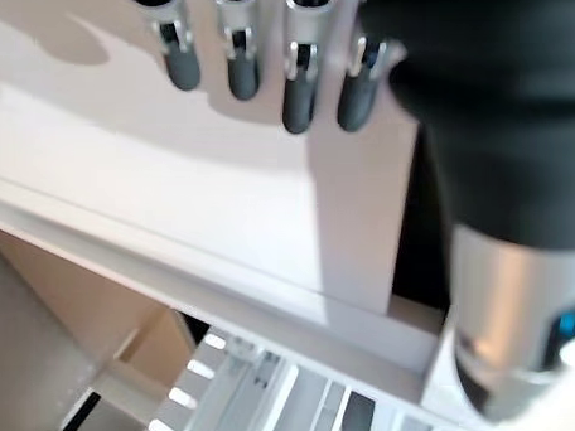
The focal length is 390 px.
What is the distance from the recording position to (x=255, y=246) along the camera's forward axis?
10.37 inches

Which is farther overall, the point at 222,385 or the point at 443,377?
the point at 222,385

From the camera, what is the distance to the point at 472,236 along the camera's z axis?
0.225 feet

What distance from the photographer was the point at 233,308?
0.307 m

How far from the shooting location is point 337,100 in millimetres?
167

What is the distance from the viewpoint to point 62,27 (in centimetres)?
21.6

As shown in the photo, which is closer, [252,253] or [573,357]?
[573,357]

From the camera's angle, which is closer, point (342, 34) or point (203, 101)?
point (342, 34)

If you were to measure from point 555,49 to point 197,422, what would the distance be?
0.377m

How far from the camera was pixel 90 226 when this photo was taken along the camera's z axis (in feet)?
1.150

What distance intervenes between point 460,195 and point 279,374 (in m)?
0.342

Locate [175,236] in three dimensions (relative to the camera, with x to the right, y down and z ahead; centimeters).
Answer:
(-8.5, 1.6, 29.9)

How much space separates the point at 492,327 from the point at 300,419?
30.6 cm

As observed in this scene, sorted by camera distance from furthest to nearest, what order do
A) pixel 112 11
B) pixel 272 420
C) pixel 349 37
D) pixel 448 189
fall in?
pixel 272 420 > pixel 112 11 > pixel 349 37 > pixel 448 189

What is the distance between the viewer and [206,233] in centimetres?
27.9

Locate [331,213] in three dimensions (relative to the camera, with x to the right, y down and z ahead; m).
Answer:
(0.024, -0.001, 0.214)

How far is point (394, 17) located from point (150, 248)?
30.4cm

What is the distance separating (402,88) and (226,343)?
1.257 ft

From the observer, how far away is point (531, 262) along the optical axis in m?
0.064

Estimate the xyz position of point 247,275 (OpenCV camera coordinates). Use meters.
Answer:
(-0.029, 0.044, 0.288)

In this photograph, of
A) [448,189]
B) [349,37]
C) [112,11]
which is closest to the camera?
[448,189]

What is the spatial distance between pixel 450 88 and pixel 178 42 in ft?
0.370

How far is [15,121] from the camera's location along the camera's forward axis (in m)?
0.299
